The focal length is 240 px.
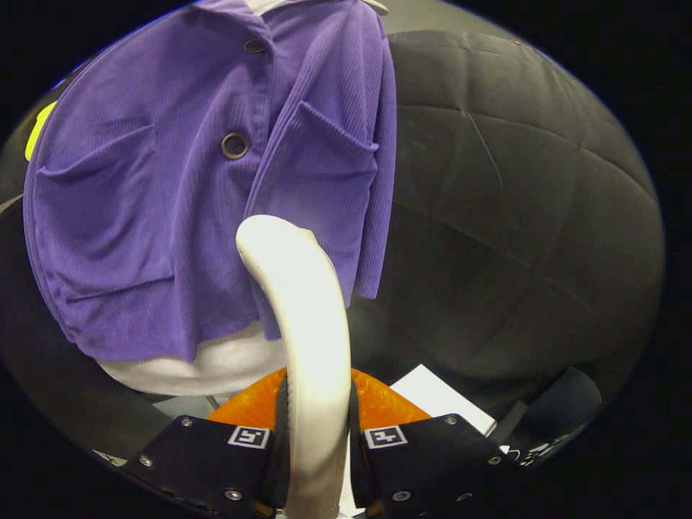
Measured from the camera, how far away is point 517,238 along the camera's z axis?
0.41m

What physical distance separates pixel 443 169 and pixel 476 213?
5.63 inches

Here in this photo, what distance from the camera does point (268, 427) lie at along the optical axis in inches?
2.59

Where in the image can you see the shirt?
(189, 187)

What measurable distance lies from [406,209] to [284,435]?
1.969 feet

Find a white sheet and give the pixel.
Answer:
[441,396]

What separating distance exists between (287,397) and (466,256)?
0.52 meters

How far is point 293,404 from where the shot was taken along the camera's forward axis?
3.60 inches

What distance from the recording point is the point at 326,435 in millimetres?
82

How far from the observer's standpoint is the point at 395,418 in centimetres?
7.6

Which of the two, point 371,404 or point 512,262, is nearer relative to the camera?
point 371,404

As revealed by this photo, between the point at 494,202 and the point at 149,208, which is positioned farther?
the point at 494,202

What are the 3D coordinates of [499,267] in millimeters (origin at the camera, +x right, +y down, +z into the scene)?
(345, 17, 447)

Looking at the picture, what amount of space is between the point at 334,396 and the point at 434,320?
1.793 feet

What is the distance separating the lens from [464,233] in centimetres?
49.5

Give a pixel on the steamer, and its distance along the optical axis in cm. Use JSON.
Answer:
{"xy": [311, 339], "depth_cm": 10.4}

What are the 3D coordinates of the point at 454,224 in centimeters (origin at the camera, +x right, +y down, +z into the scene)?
(25.5, -9.4, 50.8)

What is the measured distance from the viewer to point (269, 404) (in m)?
0.09

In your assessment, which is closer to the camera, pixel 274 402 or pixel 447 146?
pixel 274 402

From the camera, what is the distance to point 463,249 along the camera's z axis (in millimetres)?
503
